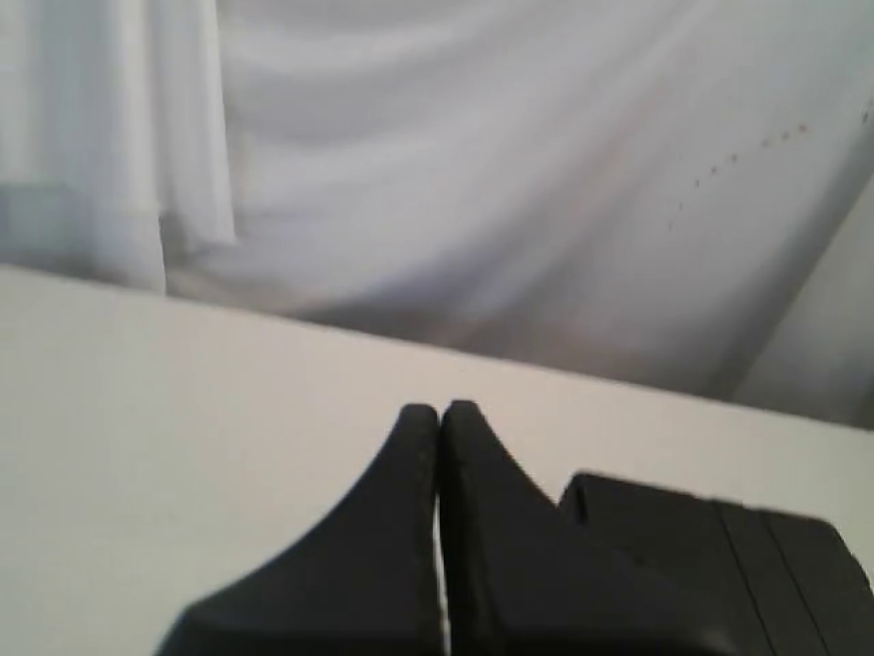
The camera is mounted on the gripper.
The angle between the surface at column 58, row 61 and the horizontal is 87 degrees.
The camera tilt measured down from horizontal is 30 degrees.
